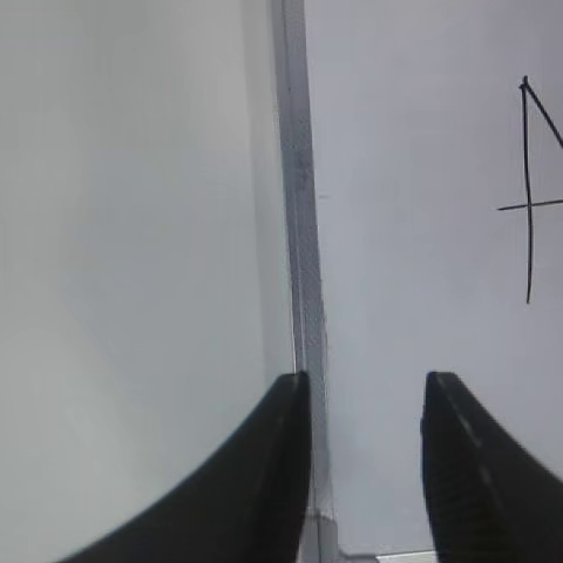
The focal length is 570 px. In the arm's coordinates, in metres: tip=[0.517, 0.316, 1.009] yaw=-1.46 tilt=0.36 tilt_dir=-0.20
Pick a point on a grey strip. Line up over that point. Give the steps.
Grey strip: at (290, 41)
Going straight down, the gripper lands at: (324, 313)
Offset right in the image ≈ -0.020 m
Offset up in the image ≈ 0.154 m
Image right, in the arm's axes = (cos(yaw), sin(yaw)) = (cos(-1.46), sin(-1.46)) = (0.111, -0.994)
Image up, in the arm's axes = (-sin(yaw), cos(yaw)) = (0.994, 0.111)
Move = offset right · image right + offset up · image up = -0.020 · (0.111, -0.994) + 0.154 · (0.994, 0.111) = (0.151, 0.037) m
Target = tip + move = (0.517, 0.316) + (0.151, 0.037) = (0.668, 0.353) m
Length of the move = √(0.151² + 0.037²) = 0.155 m
Lined up to begin with (within 0.02 m)? 0.155 ≥ 0.02, so no
